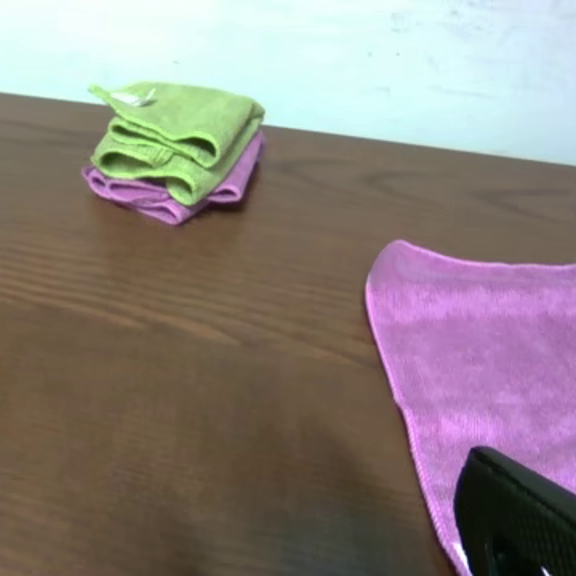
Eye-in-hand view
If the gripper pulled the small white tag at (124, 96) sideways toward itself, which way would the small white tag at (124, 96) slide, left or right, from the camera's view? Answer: Right.
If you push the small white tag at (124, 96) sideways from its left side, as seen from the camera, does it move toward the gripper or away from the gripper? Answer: Toward the gripper.
